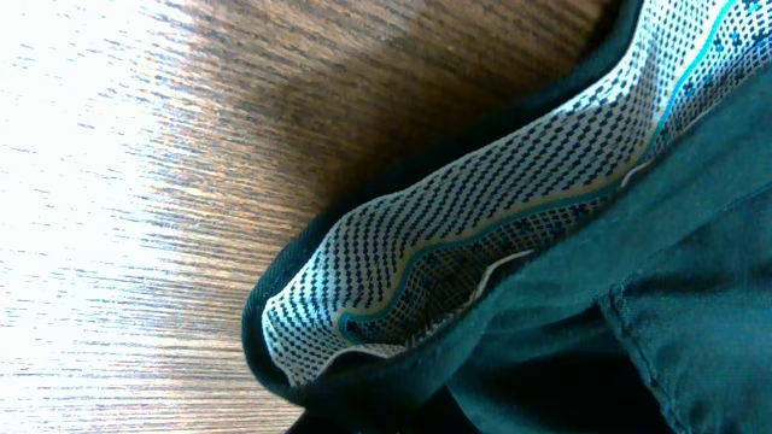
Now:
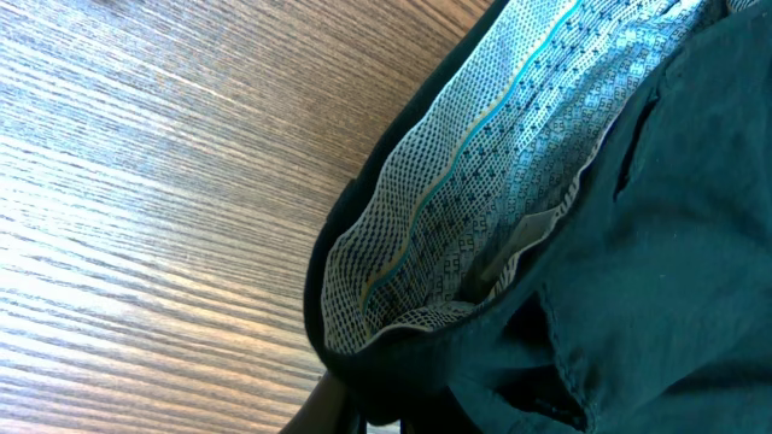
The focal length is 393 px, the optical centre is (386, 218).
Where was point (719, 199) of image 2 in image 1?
out of view
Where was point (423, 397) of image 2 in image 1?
on the gripper
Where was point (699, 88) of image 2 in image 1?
out of view
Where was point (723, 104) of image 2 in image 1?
out of view
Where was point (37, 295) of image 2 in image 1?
out of view
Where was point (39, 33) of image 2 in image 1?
out of view
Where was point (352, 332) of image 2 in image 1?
on the gripper
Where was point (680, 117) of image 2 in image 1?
out of view
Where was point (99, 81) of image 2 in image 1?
out of view
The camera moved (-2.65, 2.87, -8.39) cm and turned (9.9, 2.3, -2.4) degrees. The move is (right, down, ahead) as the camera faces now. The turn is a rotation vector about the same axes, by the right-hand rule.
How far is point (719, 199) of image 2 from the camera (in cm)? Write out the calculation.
Match in image 1: out of view, so can't triangulate
Depth by eye ≈ 20.8 cm
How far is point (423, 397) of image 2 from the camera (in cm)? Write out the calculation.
Match in image 1: it moves with the camera, so can't triangulate
Depth by eye ≈ 6.4 cm
